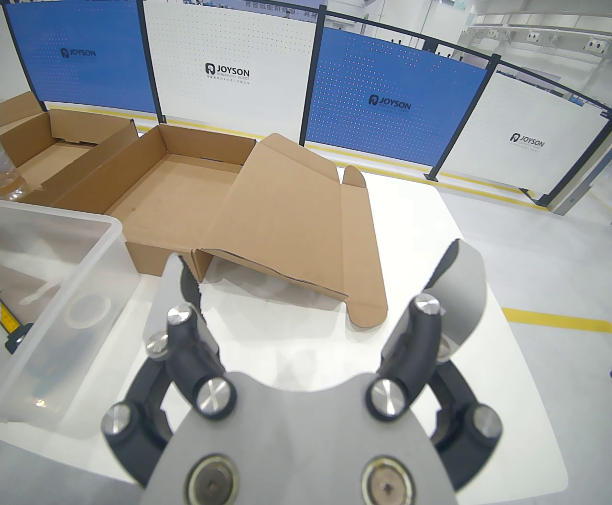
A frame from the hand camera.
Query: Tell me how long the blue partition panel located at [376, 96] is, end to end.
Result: 1.378 meters.
